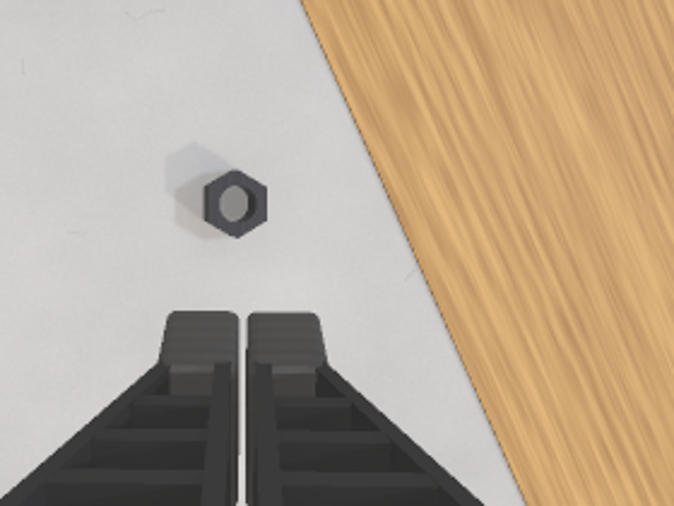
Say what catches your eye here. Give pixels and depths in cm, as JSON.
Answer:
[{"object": "nut", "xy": [253, 203], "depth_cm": 17.9}]

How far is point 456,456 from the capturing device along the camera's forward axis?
0.207 m

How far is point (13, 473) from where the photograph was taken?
16.9 cm

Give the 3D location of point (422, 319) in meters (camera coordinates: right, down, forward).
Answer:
(0.020, 0.015, 0.201)

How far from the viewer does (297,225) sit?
0.616 ft

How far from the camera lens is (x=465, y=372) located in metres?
0.207

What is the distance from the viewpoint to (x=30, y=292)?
0.549 ft

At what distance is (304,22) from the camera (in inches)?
7.27

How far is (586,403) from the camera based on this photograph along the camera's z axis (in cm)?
21.9

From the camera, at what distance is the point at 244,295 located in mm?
185

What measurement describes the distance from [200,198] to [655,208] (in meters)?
0.119

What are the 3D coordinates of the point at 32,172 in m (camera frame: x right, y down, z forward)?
(-0.064, -0.017, 0.165)

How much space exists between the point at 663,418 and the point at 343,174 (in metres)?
0.107
